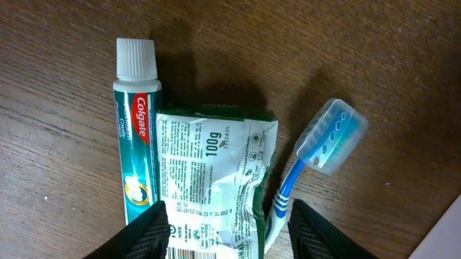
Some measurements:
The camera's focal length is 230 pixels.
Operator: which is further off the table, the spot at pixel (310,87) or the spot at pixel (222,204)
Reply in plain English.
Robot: It's the spot at pixel (222,204).
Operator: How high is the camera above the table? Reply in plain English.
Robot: It's 126mm up.
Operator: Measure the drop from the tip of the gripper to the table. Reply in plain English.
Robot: The tips are 46mm up.
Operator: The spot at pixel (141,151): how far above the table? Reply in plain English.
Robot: It's 22mm up.
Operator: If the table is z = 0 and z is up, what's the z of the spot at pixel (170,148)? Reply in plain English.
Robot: Its height is 30mm.
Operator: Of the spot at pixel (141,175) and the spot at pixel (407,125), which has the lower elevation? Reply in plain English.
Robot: It's the spot at pixel (407,125).
